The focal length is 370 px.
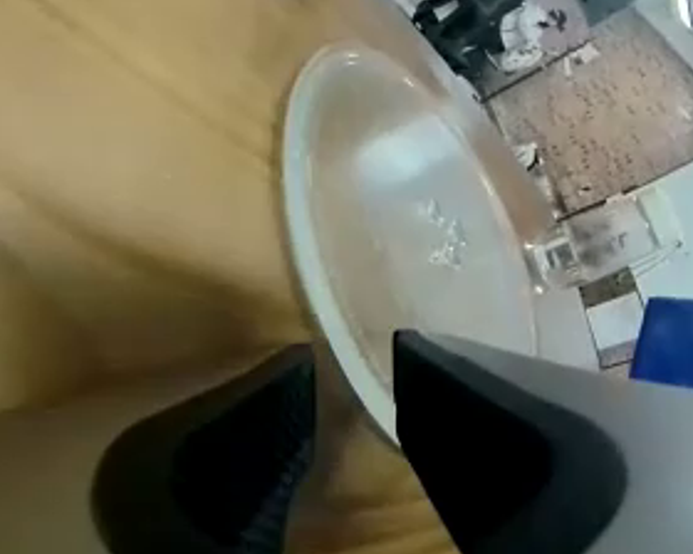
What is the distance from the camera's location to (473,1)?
171.2cm

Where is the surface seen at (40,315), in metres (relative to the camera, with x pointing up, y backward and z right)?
(-0.012, -0.067, -0.062)

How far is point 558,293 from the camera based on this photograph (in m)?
0.45

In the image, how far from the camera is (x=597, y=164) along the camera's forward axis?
348.6 centimetres

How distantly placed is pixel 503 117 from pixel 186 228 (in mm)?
4940

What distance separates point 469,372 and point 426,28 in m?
2.42

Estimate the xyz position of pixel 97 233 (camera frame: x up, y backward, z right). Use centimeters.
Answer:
(0.7, -7.9, -5.8)

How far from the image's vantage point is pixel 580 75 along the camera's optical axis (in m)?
3.51

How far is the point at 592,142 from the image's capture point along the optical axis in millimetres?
3508

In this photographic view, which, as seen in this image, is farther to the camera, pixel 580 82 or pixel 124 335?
pixel 580 82

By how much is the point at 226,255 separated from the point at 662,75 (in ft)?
16.41

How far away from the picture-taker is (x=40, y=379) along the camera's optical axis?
65 millimetres

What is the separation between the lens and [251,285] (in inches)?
4.37

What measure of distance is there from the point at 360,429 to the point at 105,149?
0.381 feet

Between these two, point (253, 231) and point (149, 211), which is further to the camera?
point (253, 231)

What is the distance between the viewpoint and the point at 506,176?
43.1cm

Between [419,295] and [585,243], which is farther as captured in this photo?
[585,243]

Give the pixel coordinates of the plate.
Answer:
(409, 226)
